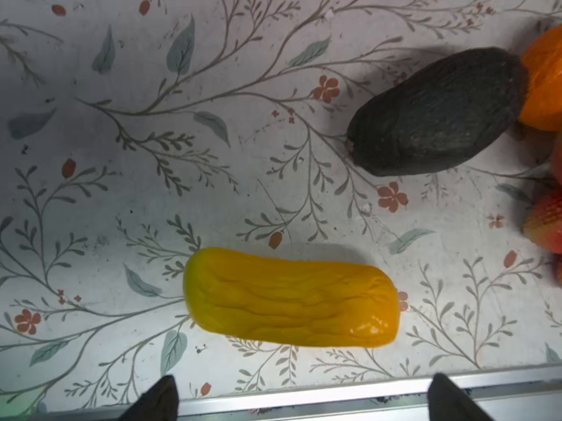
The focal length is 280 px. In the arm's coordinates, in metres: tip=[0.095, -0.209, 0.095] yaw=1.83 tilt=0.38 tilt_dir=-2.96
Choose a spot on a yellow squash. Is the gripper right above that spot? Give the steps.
Yellow squash: pixel (289, 299)
Going straight down, the gripper lands at: (296, 333)
Offset right in the picture ≈ -0.003 m
Offset up in the picture ≈ 0.015 m
Picture right, in the arm's axes = (cos(yaw), sin(yaw)) = (cos(1.83), sin(1.83)) = (-0.256, 0.967)
Picture up, in the arm's axes = (-sin(yaw), cos(yaw)) = (-0.967, -0.256)
Move = offset right * picture right + offset up * picture up = -0.003 * (-0.256, 0.967) + 0.015 * (-0.967, -0.256) = (-0.014, -0.007) m
New position = tip + move = (0.095, -0.209) + (-0.014, -0.007) = (0.081, -0.216) m
Distance to move = sqrt((-0.014)^2 + (-0.007)^2) = 0.016 m
Lined up (within 0.02 m)? 0.016 < 0.02, so yes
